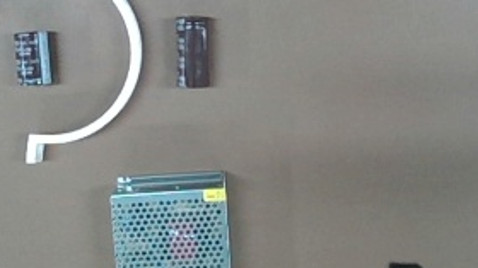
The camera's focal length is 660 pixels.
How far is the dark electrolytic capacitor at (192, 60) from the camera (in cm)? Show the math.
Real size ~ 6.1 cm
Edges: (192, 16), (192, 87)
Size in pixels = 87 - 16 = 71 px
Distance from the camera = focal length * real size / size in pixels = 660 * 6.1 / 71 = 56.7 cm
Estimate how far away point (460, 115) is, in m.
0.599
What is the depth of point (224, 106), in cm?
59.7
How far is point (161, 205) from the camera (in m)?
0.563
